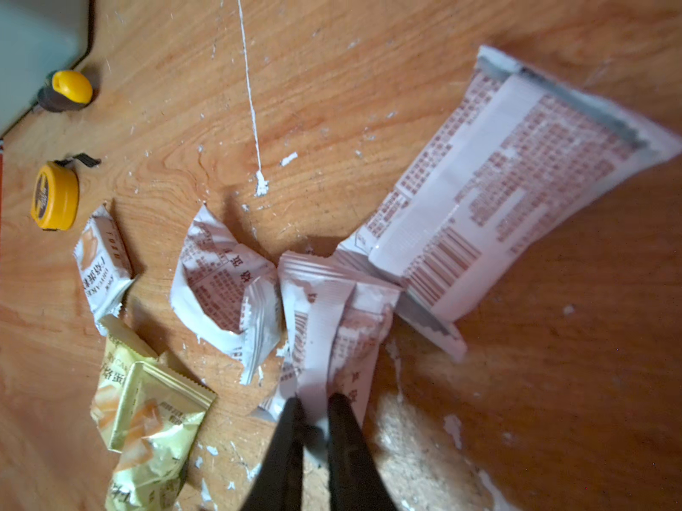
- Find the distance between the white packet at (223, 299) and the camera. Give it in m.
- roughly 0.117m
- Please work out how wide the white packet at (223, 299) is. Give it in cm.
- roughly 5.8cm
